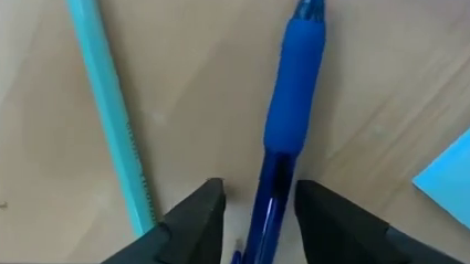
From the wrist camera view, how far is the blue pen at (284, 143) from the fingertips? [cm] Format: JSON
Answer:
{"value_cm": 2.6}
